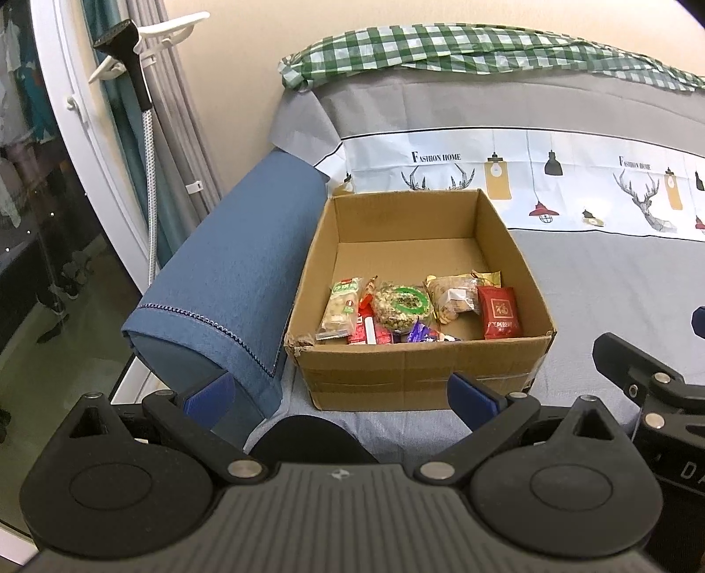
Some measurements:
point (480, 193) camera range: 523 mm
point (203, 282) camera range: 388 mm
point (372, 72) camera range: 666 mm
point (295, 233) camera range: 539 mm
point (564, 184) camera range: 673 mm
